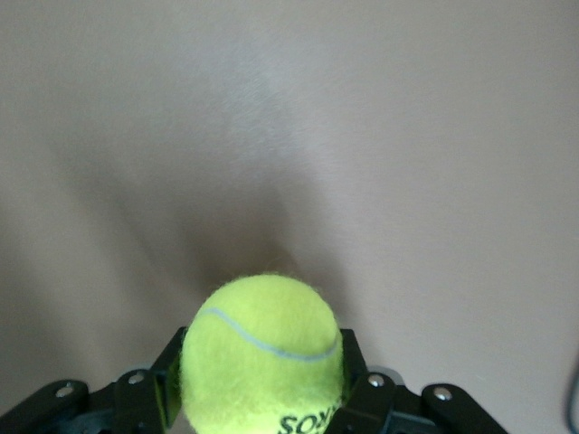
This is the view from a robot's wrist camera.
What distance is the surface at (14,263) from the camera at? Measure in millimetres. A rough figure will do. about 172 mm
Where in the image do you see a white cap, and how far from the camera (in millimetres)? white cap not found
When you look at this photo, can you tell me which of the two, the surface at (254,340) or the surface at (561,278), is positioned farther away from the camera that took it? the surface at (561,278)
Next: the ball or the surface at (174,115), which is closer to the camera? the ball
